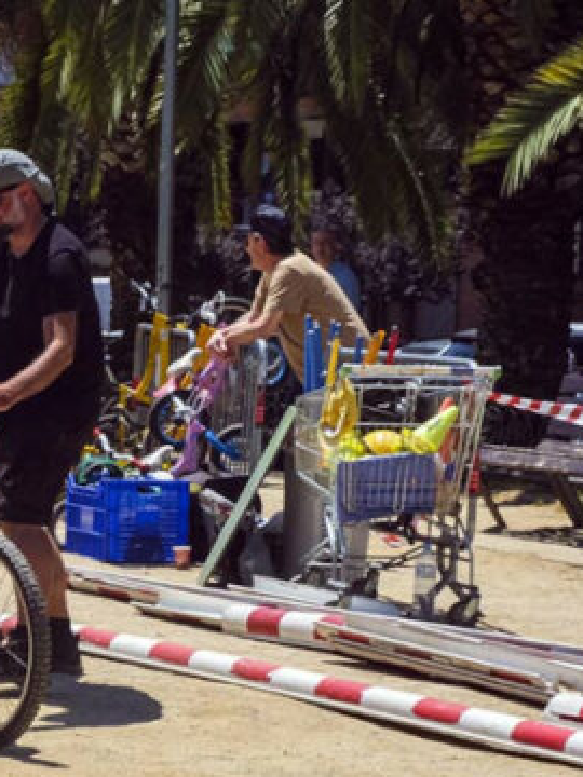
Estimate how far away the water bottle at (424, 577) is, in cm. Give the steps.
Opposite edges: (428, 547), (424, 614)
Physical size ≈ 27.6 cm
Size in the image = sqrt((428 - 424)^2 + (614 - 547)^2) = 67 px
Focal length ≈ 2300 px
Depth = focal length * physical size / size in the image = 2300 * 27.6 / 67 = 947.5 cm
